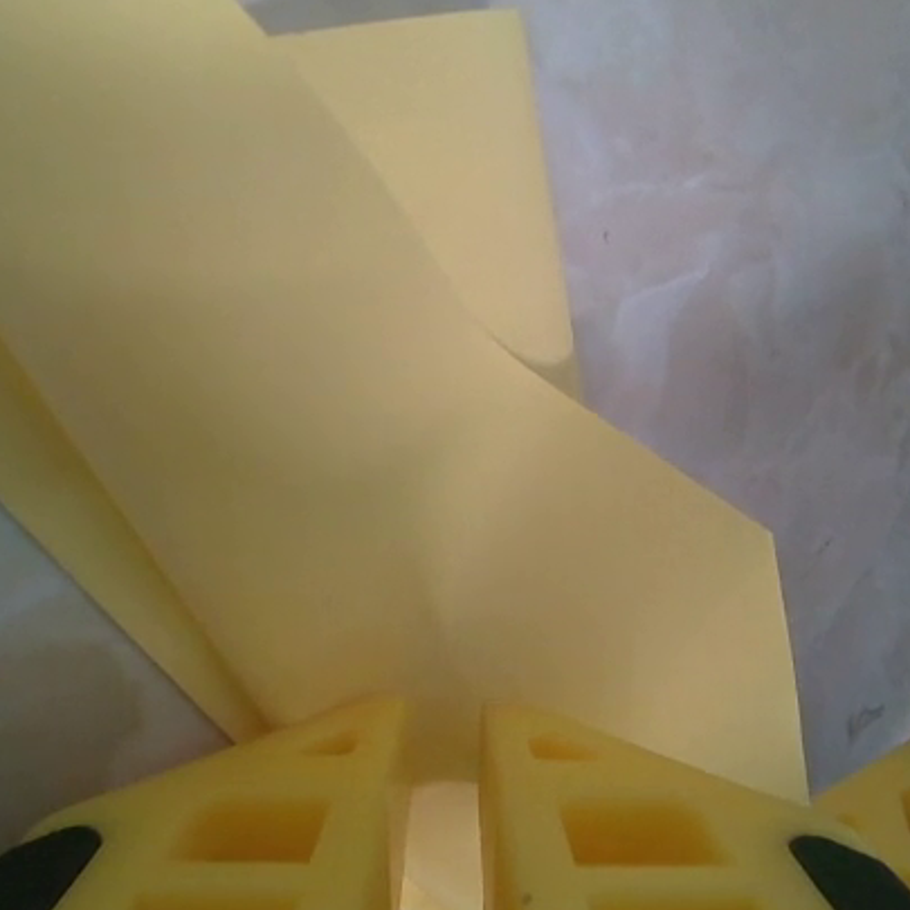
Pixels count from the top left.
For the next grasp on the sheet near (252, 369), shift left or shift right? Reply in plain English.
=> In the photo, the sheet near (252, 369) is found to the left of the gripper.
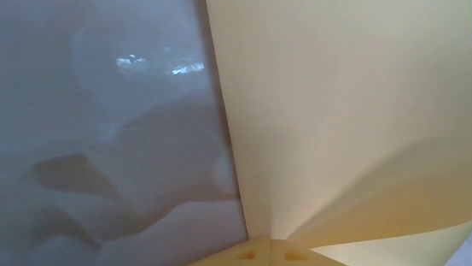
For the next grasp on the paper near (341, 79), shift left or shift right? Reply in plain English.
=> In the photo, the paper near (341, 79) is found to the right of the gripper.
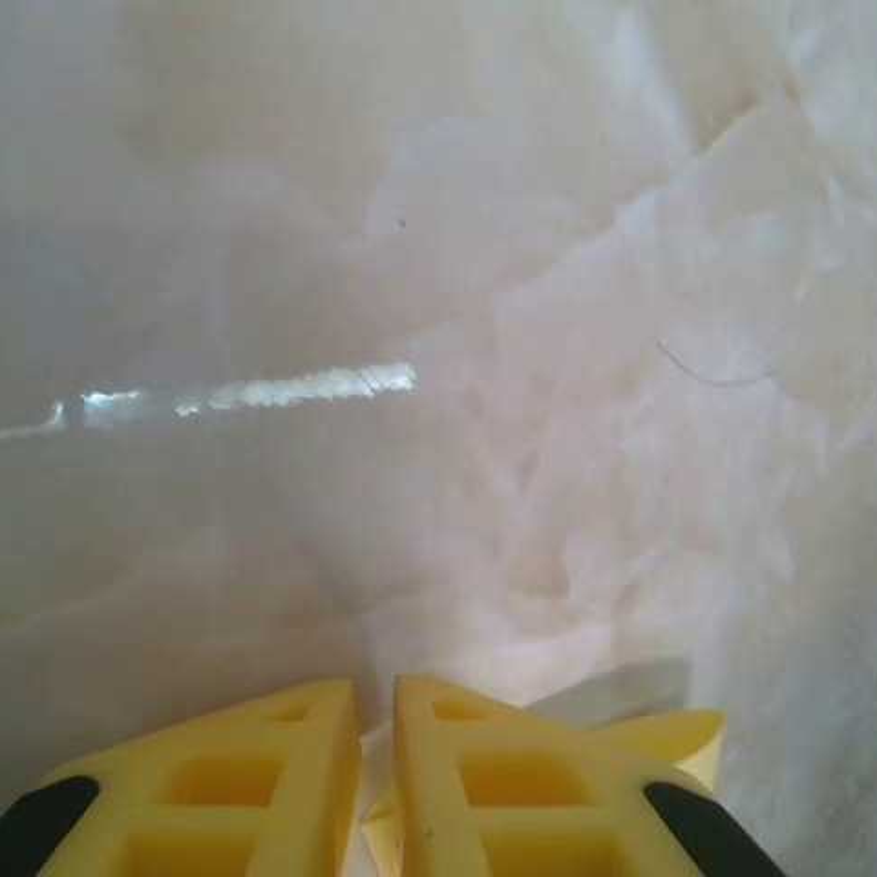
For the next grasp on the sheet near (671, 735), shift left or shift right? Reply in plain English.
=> In the photo, the sheet near (671, 735) is found to the right of the gripper.
